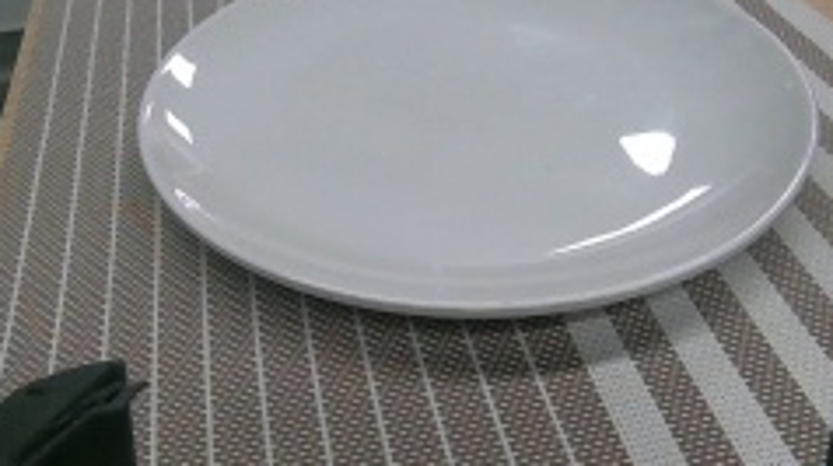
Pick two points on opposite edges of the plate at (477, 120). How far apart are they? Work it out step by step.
Real span: about 19.1 cm
Edge pixels: (138, 133), (817, 133)
Span in the image = 817 - 138 = 679 px
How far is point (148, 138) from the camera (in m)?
0.219
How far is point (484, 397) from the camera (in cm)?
17.5
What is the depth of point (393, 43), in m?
0.275
